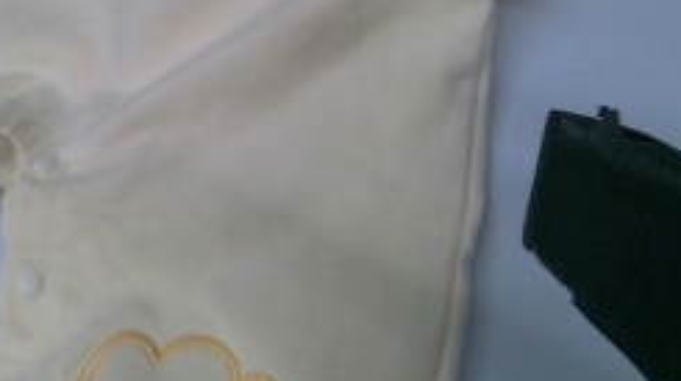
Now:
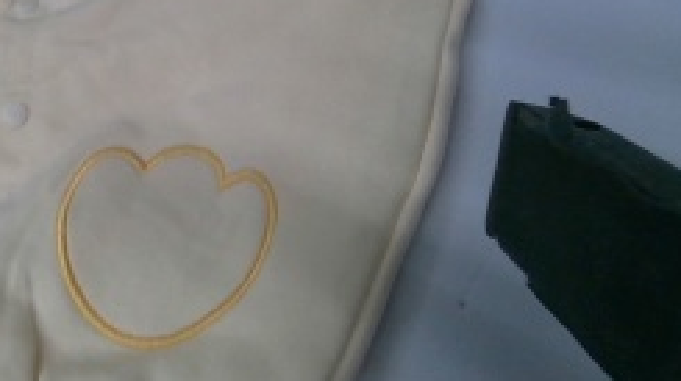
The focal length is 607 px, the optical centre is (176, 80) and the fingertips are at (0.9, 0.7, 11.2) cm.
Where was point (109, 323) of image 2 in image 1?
out of view
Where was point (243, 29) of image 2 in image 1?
[259, 217]
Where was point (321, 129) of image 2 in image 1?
[335, 337]
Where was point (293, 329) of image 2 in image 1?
out of view
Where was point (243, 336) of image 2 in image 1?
out of view
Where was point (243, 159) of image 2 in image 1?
[257, 362]
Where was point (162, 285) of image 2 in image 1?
out of view
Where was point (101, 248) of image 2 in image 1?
out of view
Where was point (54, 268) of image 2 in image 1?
out of view
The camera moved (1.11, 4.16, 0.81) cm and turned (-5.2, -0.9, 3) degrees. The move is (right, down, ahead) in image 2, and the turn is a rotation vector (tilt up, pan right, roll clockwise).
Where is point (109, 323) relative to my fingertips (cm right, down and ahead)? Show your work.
In image 1: out of view, so can't triangulate
Estimated depth: about 15.4 cm
Right of the camera = (x - centre x) * depth / focal length = (109 - 176) * 15.4 / 607 = -1.7 cm
Down from the camera = (y - centre y) * depth / focal length = (323 - 80) * 15.4 / 607 = 6.2 cm
Offset = (right, down, depth) - fingertips = (-1.7, 6.2, 15.4) - (0.9, 0.7, 11.2) = (-2.6, 5.5, 4.2) cm
Is that point where the fingertips would close? no
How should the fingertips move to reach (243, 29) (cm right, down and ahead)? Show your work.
In image 1: (259, 217)
Lens distortion: small
With the camera's turn undone = (259, 217) rotated by (5.2, 0.9, -3) degrees = (273, 156)
Parallax in y = 156 - 29 = 127 px
Pixels from centre = 156 - 80 = 76 px
Depth = (focal length * move down - pixels from centre * move ahead) / parallax = (607 * 4.16 - 76 * 0.81) / 127 = (2525.12 - 61.56) / 127 = 2463.56 / 127 = 19.4 cm
Right of the camera = (x - centre x) * depth / focal length = (243 - 176) * 19.4 / 607 = 2.1 cm
Down from the camera = (y - centre y) * depth / focal length = (29 - 80) * 19.4 / 607 = -1.6 cm
Offset = (right, down, depth) - fingertips = (2.1, -1.6, 19.4) - (0.9, 0.7, 11.2) = (1.2, -2.3, 8.2) cm
Is that point where the fingertips would close? no
